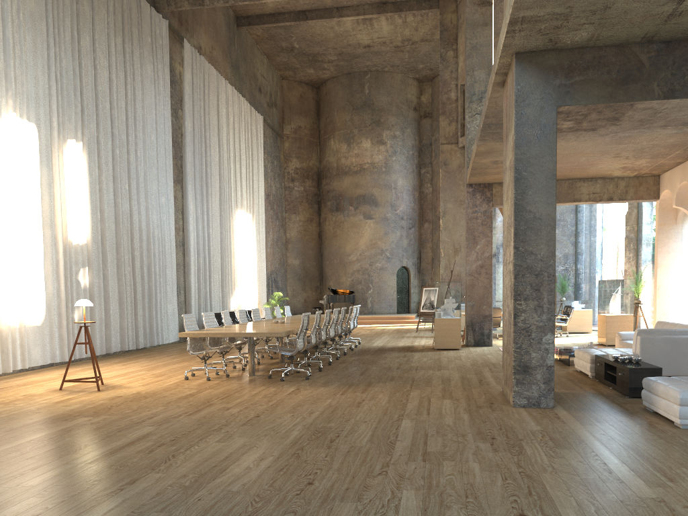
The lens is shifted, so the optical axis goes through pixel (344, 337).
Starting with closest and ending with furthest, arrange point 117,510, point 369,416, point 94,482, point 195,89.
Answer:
point 117,510 < point 94,482 < point 369,416 < point 195,89

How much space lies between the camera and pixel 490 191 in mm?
13867

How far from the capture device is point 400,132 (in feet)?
91.0

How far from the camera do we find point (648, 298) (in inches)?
954

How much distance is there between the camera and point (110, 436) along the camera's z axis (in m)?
5.52

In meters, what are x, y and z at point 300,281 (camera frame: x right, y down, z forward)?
(-2.13, -2.79, 29.07)

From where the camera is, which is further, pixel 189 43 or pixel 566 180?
pixel 189 43

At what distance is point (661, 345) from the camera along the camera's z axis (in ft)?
27.9

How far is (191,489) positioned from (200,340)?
5827mm

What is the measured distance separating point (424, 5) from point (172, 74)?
966 cm

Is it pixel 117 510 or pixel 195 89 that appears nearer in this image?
pixel 117 510

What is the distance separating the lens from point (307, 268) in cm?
2926

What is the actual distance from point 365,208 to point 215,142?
32.7 feet

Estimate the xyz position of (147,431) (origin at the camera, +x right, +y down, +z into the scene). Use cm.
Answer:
(-190, 90, 572)

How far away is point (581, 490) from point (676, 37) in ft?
16.3

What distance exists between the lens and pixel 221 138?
19670mm

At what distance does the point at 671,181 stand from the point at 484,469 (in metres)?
11.1

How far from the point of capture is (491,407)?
21.7ft

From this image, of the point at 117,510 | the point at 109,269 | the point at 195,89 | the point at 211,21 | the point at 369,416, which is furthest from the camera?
the point at 211,21

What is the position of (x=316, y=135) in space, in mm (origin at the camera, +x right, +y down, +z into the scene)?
(-1357, -10096, 29444)

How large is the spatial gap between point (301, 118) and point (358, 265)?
7750 millimetres

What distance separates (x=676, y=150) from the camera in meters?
10.9

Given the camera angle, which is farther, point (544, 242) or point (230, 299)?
point (230, 299)
